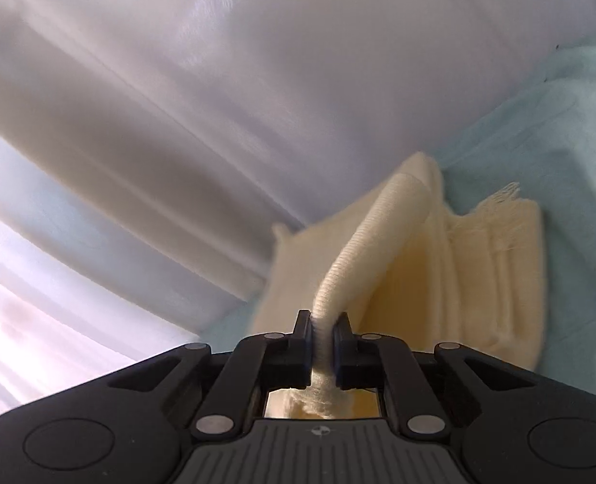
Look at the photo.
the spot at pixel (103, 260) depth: 0.545 m
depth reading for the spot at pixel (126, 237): 0.512 m
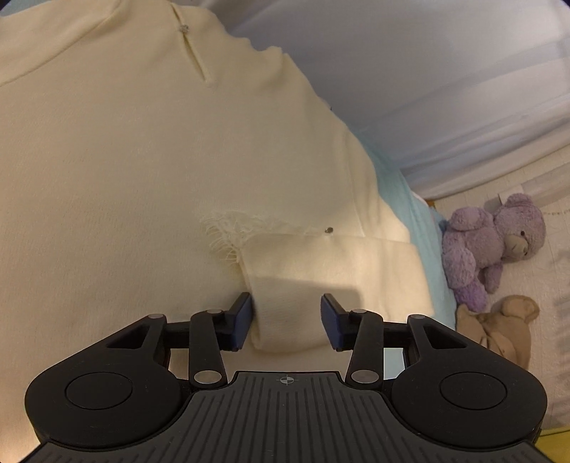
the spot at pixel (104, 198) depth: 0.123 m
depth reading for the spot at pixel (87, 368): 0.053 m
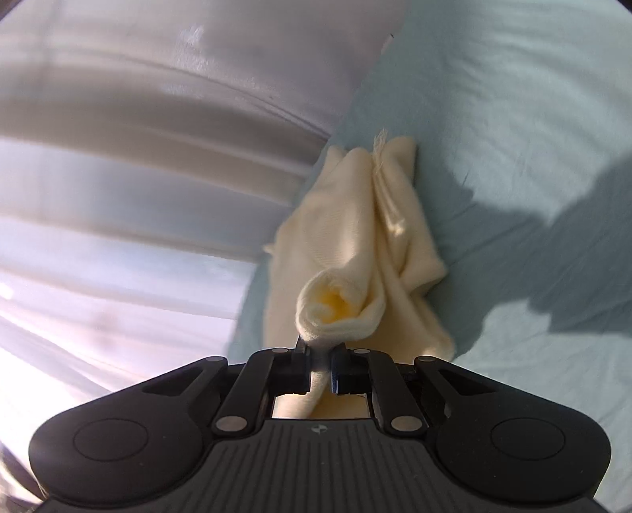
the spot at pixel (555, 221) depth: 0.094 m
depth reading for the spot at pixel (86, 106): 0.321 m
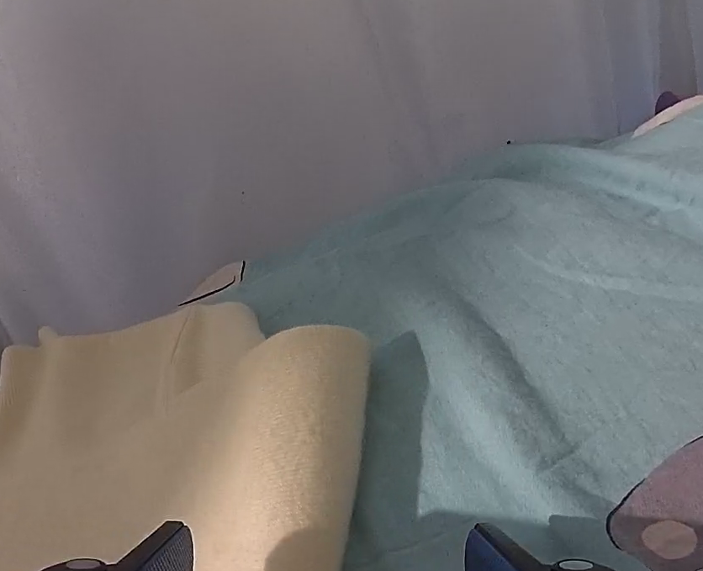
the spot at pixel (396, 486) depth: 0.193 m
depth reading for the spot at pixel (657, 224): 0.244 m
